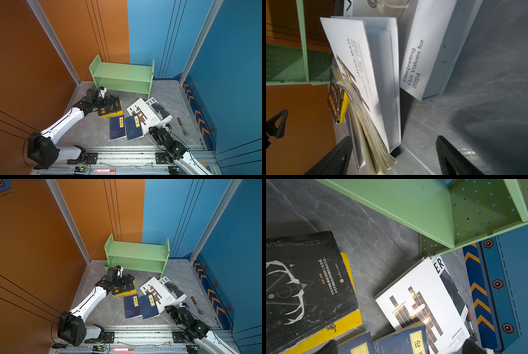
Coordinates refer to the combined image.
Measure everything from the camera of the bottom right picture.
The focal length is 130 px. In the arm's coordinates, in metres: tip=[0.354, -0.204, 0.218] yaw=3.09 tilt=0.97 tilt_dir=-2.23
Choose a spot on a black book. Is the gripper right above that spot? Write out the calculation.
Black book: pixel (281, 288)
Going straight down, the gripper lands at: (331, 328)
Offset right in the picture ≈ -0.078 m
Offset up in the picture ≈ 0.056 m
Picture right, in the arm's axes = (cos(yaw), sin(yaw)) = (cos(3.09), sin(3.09)) = (-0.999, 0.052)
Picture up, in the arm's axes = (-sin(yaw), cos(yaw)) = (-0.052, -0.999)
Move = offset right · picture right + offset up · picture up = -0.078 · (-0.999, 0.052) + 0.056 · (-0.052, -0.999) = (0.075, -0.060) m
New position = tip + move = (0.354, -0.204) + (0.075, -0.060) = (0.429, -0.264) m
Distance to move = √(0.075² + (-0.060)²) = 0.096 m
Lined up (within 0.02 m)? 0.096 ≥ 0.02, so no
